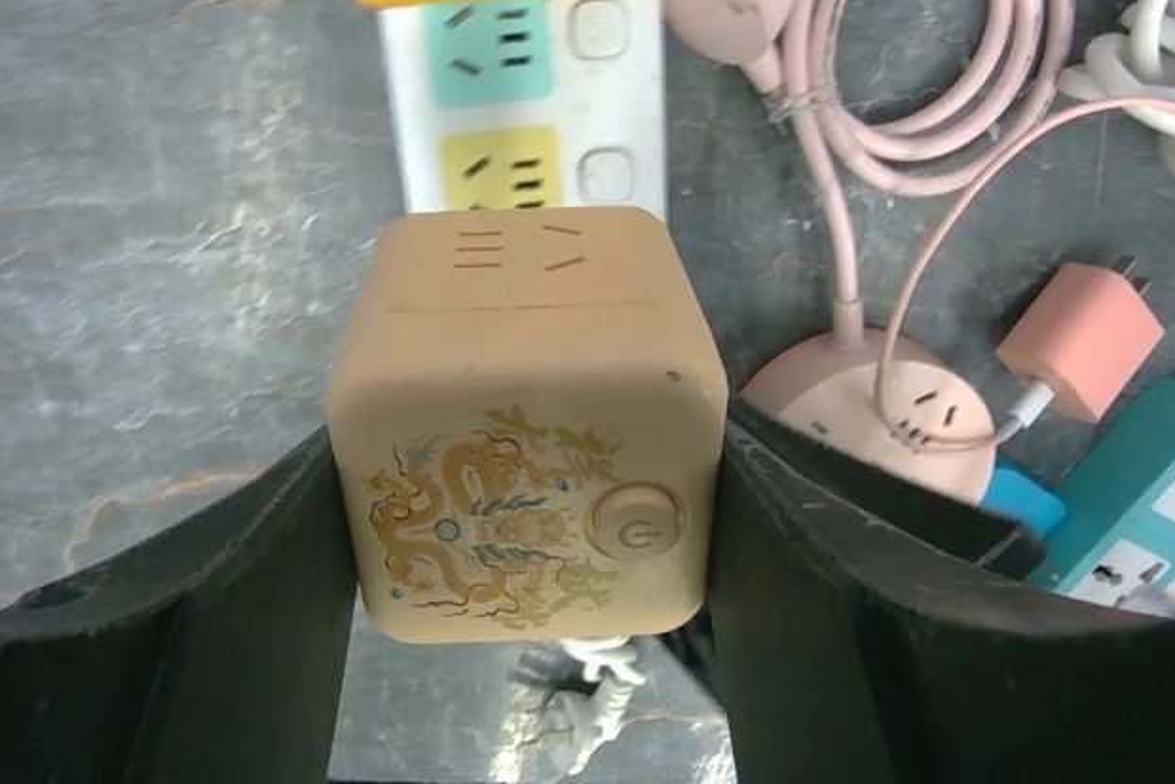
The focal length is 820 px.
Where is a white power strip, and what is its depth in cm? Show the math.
Location: (521, 73)
Edge pixels: (385, 53), (662, 46)
Size in pixels = sqrt((662 - 385)^2 + (53 - 46)^2) = 277 px
Physical size ≈ 7.8 cm
Distance from the camera = focal length * physical size / size in pixels = 820 * 7.8 / 277 = 23.1 cm
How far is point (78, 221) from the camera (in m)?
0.260
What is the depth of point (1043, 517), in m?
0.341
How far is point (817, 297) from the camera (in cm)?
30.4
